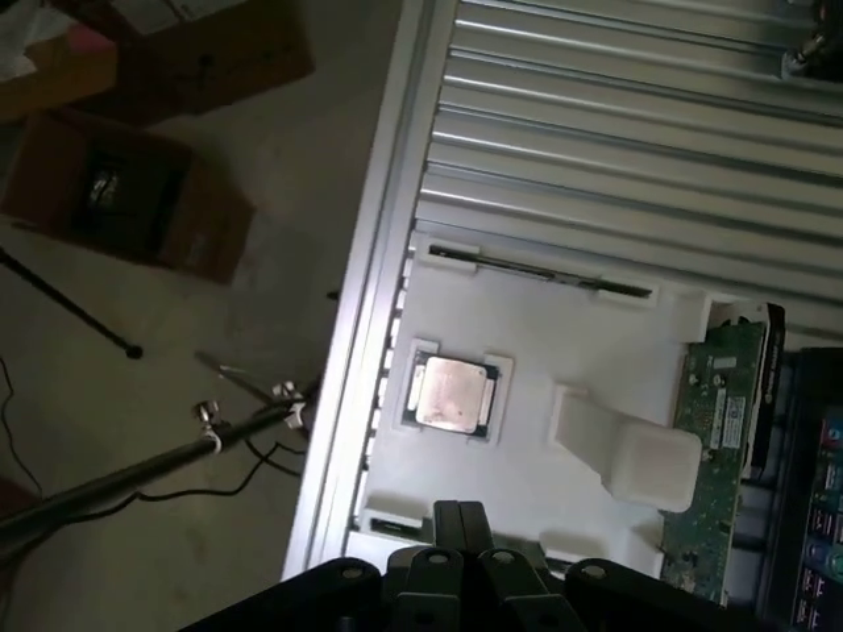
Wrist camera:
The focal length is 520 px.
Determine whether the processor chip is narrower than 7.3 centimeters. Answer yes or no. yes
